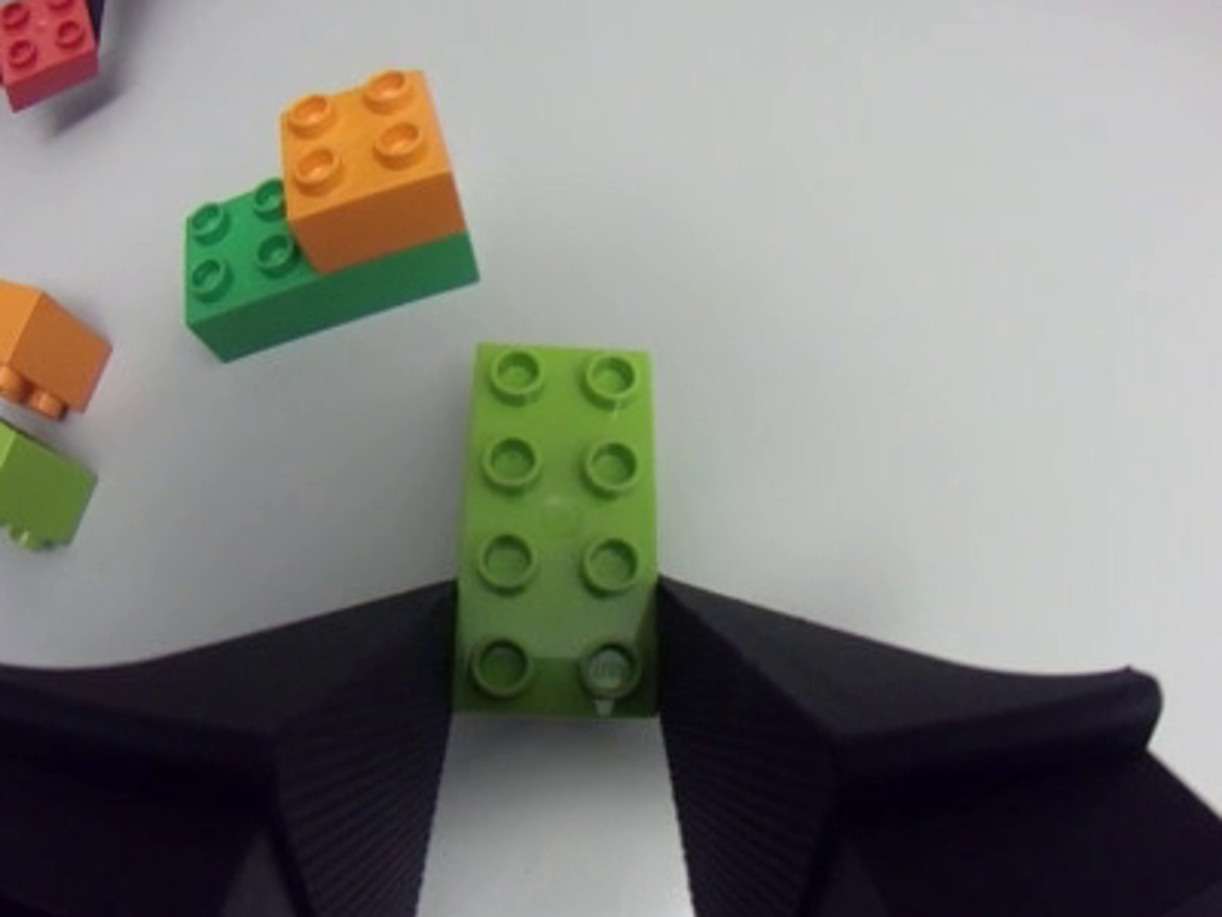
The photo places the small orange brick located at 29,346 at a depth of 0.121 m.
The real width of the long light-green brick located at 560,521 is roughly 0.032 m.
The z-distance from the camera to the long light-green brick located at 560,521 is 0.115 m.
